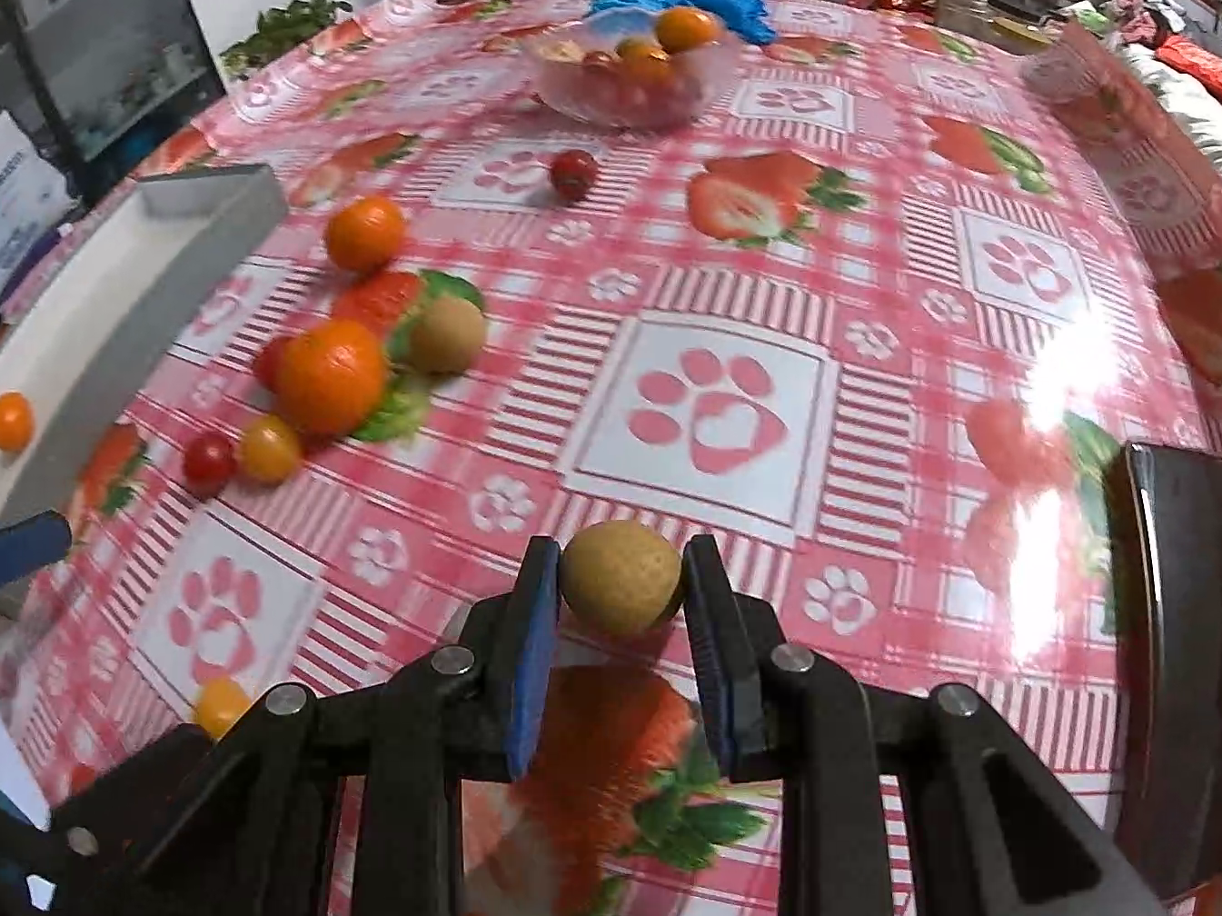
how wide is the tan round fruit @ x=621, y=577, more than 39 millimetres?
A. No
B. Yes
A
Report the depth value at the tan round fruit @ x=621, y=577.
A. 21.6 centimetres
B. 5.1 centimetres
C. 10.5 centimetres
C
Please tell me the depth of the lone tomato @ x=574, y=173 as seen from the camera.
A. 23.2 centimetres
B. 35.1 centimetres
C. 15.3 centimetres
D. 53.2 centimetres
A
